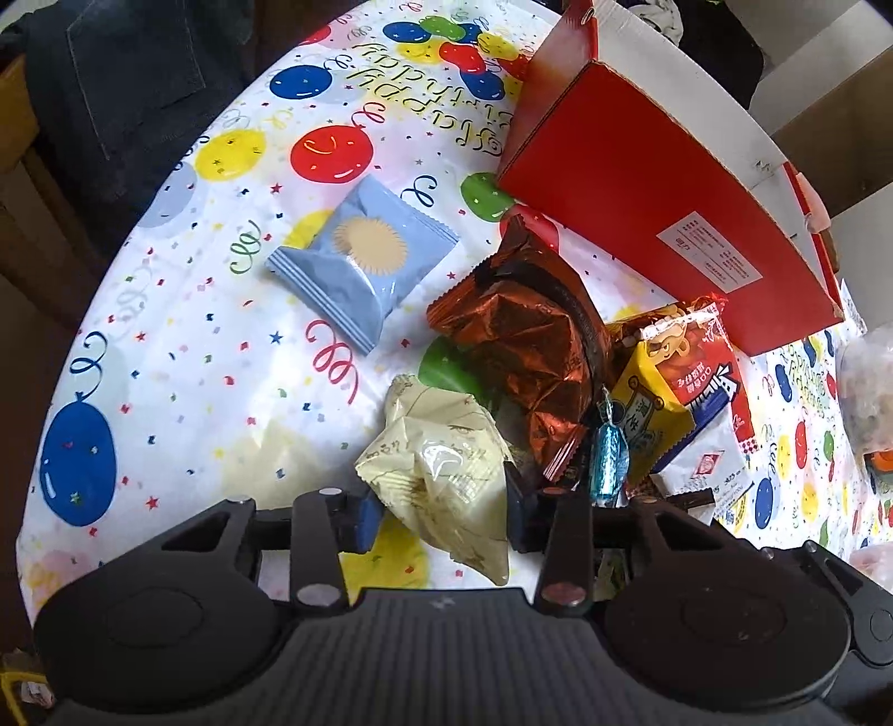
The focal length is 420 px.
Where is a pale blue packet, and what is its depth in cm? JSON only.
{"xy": [377, 246], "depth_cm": 18.2}
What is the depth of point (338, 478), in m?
0.166
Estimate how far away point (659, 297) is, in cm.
27.2
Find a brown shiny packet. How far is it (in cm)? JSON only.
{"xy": [525, 321], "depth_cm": 16.1}
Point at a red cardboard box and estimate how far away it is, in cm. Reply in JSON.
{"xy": [628, 144], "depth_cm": 18.0}
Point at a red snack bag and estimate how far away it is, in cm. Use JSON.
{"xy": [690, 351], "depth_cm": 20.5}
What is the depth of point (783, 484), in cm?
29.1
